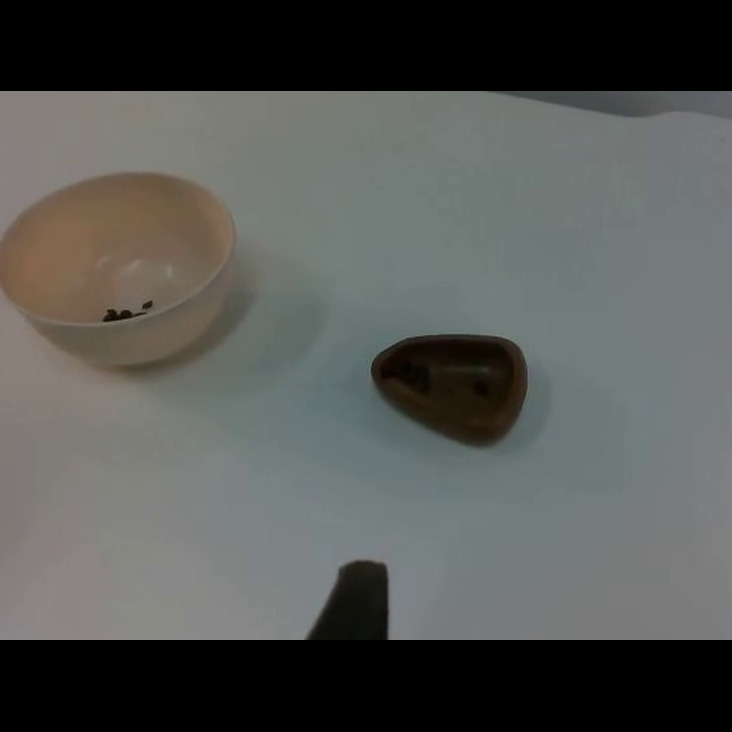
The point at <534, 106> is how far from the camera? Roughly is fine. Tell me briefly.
Depth: 0.73 m.
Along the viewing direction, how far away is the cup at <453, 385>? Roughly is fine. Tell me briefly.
That's 0.50 m.
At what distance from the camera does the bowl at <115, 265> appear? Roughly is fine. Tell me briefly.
I'd say 0.57 m.
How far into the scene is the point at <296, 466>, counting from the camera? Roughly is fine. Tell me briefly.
It's about 0.46 m away.
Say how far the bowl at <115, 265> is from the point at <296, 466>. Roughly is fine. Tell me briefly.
That's roughly 0.21 m.
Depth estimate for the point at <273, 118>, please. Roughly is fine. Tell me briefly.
0.72 m, roughly.
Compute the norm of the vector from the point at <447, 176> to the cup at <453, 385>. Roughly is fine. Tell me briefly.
approx 0.23 m
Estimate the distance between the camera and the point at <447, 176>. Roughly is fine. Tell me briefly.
Approximately 0.66 m.
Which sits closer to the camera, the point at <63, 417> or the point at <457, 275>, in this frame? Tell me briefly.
The point at <63, 417>, by the look of it.
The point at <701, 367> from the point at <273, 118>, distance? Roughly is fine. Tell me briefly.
0.42 m or so.
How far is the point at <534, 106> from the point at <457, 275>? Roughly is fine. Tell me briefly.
I'd say 0.24 m.
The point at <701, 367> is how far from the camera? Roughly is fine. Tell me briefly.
Approximately 0.51 m.
